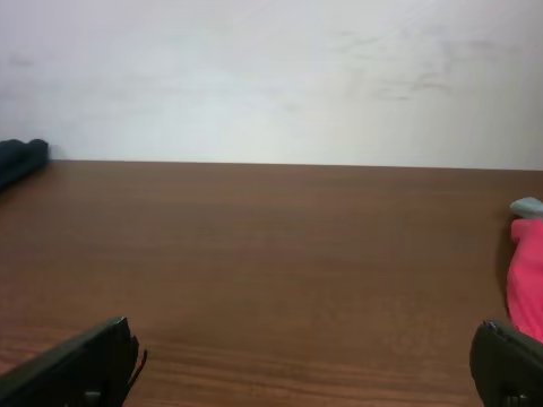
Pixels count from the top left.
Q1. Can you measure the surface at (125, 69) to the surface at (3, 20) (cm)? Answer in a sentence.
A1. The straight-line distance between the surface at (125, 69) and the surface at (3, 20) is 20.0 centimeters.

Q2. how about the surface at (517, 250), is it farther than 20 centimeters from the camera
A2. Yes

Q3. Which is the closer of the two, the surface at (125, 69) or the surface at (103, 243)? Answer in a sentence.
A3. From the camera's viewpoint, the closer of the surface at (125, 69) and the surface at (103, 243) is the surface at (103, 243).

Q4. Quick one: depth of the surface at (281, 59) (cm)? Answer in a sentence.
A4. The surface at (281, 59) appears at a camera distance of 55.9 centimeters.

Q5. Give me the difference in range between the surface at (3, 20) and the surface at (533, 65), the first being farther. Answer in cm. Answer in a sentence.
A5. The surface at (3, 20) sits deeper in the scene than the surface at (533, 65), by 11.9 centimeters.

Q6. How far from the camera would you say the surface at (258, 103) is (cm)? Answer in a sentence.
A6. The camera is separated from the surface at (258, 103) by 59.7 centimeters.

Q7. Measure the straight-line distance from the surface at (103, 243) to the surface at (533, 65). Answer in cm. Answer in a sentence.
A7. The surface at (103, 243) and the surface at (533, 65) are 63.1 centimeters apart.

